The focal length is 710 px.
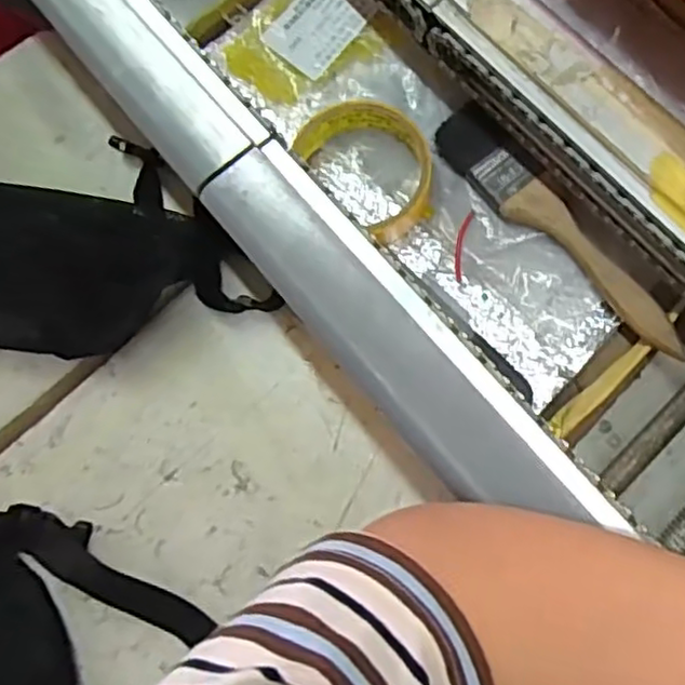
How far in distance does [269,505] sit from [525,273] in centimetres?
27.1

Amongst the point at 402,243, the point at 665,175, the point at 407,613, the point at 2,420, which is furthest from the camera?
the point at 2,420

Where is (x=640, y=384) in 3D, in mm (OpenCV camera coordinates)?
(181, 24, 423)

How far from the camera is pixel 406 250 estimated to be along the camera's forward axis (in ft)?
1.44

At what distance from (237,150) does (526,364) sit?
20.4 cm

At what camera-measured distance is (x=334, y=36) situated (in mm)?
461

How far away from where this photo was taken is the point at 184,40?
1.261ft

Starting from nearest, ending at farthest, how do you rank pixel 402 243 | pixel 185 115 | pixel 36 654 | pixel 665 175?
pixel 665 175
pixel 185 115
pixel 402 243
pixel 36 654

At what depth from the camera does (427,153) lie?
42.2cm

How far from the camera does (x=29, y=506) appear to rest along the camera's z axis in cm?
59.2

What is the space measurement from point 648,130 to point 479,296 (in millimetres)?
143

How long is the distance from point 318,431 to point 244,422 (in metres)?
0.06

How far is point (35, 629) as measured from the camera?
56.4 cm

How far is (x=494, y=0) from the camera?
1.160ft

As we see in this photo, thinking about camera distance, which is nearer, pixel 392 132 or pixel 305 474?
pixel 392 132

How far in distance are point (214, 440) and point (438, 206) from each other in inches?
10.29

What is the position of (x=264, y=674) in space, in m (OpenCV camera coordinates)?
(-0.020, 0.090, 0.228)

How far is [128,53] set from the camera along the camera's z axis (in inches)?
15.06

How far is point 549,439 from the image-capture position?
32.9 cm

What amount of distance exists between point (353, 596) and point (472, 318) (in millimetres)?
214

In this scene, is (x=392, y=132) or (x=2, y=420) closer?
(x=392, y=132)

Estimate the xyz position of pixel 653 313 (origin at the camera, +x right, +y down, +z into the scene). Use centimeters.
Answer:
(17.4, -1.6, 38.4)
